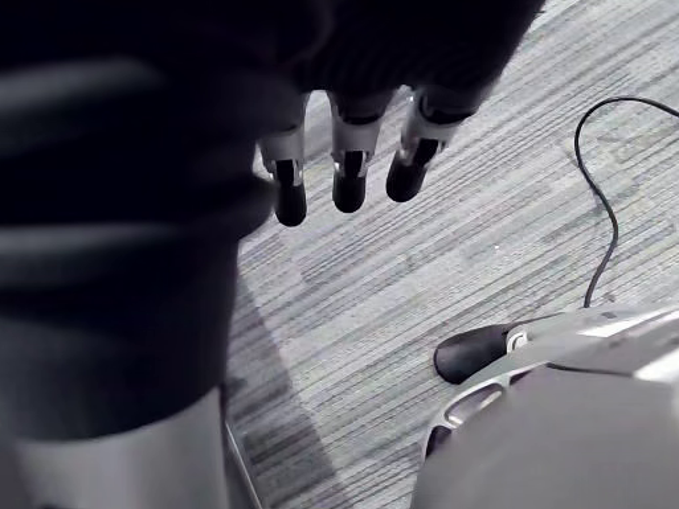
Input: what is distance of the spot at pixel (389, 310) to the camera
(Unit: meters) Roughly is fine.
Output: approximately 0.61m
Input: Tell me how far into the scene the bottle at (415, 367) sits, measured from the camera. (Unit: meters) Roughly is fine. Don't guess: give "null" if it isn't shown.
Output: null
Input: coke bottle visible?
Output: no
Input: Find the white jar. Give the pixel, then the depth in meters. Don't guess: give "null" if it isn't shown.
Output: null
Input: Point to the floor, then give the depth in meters. Don't guess: give "null" if it isn't shown.
Output: (485, 262), 0.60m
Input: Is it the spot at pixel (520, 187) or the spot at pixel (596, 399) that's closer to the camera?
Output: the spot at pixel (596, 399)
